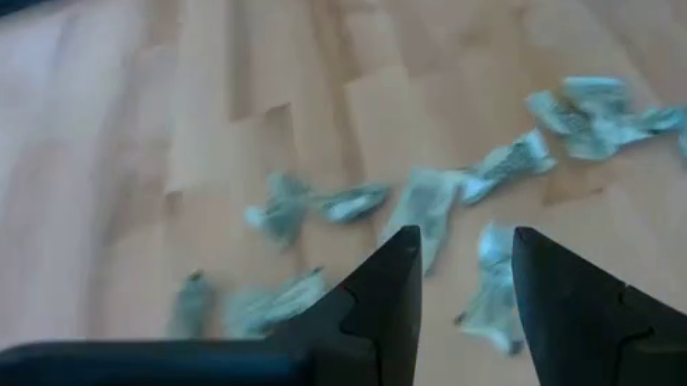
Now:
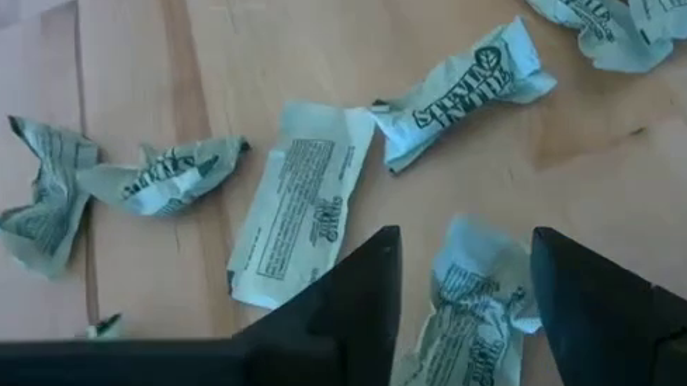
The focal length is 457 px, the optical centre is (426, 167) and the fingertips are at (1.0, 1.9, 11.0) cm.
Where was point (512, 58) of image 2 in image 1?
[533, 149]
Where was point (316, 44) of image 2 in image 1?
[425, 136]
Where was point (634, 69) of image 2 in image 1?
[596, 158]
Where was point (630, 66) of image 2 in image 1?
[594, 156]
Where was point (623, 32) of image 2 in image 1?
[591, 139]
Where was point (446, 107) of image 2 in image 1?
[497, 172]
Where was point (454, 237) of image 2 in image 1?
[488, 234]
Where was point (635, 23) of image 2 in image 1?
[597, 135]
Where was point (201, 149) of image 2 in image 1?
[367, 187]
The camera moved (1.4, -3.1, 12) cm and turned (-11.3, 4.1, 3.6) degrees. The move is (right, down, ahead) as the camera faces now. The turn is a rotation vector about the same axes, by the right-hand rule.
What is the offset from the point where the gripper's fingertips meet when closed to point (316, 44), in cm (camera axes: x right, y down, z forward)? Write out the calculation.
In image 1: (425, 136)
Lens distortion: small
Without the rotation = (425, 136) rotated by (11.3, -4.1, -3.6) degrees = (387, 44)
Shift in x = 387 - 316 = 71 px
Pixels from centre = 387 - 426 = -39 px
Depth = (focal length * move right - pixels from centre * move ahead) / shift = (457 * 1.4 - (-39) * 12) / 71 = (639.8 - (-468)) / 71 = 1107.8 / 71 = 15.6 cm
Right of the camera = (x - centre x) * depth / focal length = (316 - 426) * 15.6 / 457 = -3.8 cm
Down from the camera = (y - centre y) * depth / focal length = (44 - 167) * 15.6 / 457 = -4.2 cm
Offset = (right, down, depth) - fingertips = (-3.8, -4.2, 15.6) - (1.0, 1.9, 11.0) = (-4.8, -6.1, 4.6) cm
Would the fingertips close on that exact spot? no
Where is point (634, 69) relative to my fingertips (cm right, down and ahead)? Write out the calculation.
In image 1: (596, 158)
Lens distortion: small
Without the rotation = (596, 158) rotated by (11.3, -4.1, -3.6) degrees = (560, 58)
Shift in x = 560 - 634 = -74 px
Pixels from centre = 560 - 426 = 134 px
Depth = (focal length * move right - pixels from centre * move ahead) / shift = (457 * 1.4 - 134 * 12) / (-74) = (639.8 - 1608) / (-74) = -968.2 / (-74) = 13.1 cm
Right of the camera = (x - centre x) * depth / focal length = (634 - 426) * 13.1 / 457 = 6.0 cm
Down from the camera = (y - centre y) * depth / focal length = (69 - 167) * 13.1 / 457 = -2.8 cm
Offset = (right, down, depth) - fingertips = (6.0, -2.8, 13.1) - (1.0, 1.9, 11.0) = (5.0, -4.7, 2.1) cm
Would the fingertips close on that exact spot? no
